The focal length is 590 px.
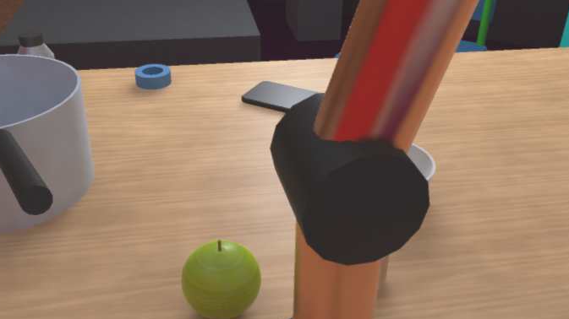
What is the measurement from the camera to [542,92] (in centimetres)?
90.8

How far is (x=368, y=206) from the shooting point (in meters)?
0.311

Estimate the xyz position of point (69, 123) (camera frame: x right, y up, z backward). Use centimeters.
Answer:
(-21.7, 3.6, -60.2)

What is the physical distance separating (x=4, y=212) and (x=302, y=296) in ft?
1.157

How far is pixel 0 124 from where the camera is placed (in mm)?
729

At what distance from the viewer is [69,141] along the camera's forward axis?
0.607m

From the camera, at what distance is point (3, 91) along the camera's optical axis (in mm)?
712

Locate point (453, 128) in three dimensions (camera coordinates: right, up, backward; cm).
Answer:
(22.7, 4.1, -80.1)

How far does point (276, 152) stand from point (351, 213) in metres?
0.068

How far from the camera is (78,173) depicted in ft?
2.075

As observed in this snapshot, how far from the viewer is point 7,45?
1.747 metres

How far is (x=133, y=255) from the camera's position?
0.566 meters

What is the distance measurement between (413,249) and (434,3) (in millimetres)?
349

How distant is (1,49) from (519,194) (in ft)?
5.184

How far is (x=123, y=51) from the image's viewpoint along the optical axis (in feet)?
5.942

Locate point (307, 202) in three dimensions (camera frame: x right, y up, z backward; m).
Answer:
(0.012, -0.022, -0.301)
